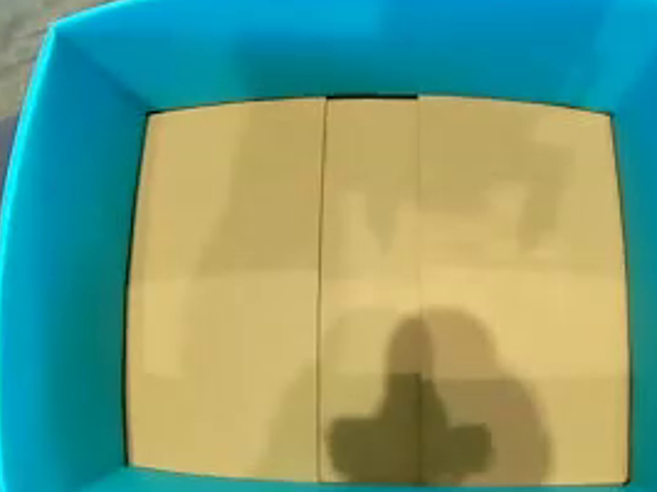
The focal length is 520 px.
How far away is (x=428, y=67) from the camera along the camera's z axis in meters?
0.34

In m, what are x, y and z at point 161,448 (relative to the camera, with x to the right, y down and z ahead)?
(-0.122, 0.135, 0.336)

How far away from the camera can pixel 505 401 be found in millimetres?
309

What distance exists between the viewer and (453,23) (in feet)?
0.94

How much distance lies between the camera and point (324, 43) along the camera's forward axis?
1.042ft

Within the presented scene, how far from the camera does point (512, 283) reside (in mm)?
328

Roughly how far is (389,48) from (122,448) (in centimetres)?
32.4

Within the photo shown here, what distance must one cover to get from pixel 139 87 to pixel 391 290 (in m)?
0.24

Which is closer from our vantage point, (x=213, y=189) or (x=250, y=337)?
(x=250, y=337)

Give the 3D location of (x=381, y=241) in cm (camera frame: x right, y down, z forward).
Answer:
(3.5, -0.3, 34.8)

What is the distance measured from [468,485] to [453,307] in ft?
0.38

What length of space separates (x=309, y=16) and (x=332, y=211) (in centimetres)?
13.4

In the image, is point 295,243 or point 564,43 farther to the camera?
point 295,243

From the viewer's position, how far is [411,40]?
30.8 cm

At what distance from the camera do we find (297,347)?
0.34 metres

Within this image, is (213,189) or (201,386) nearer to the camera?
(201,386)

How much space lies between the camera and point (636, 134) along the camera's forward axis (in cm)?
30.7

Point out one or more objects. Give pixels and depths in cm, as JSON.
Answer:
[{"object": "cardboard floor", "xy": [379, 292], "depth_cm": 34.0}]
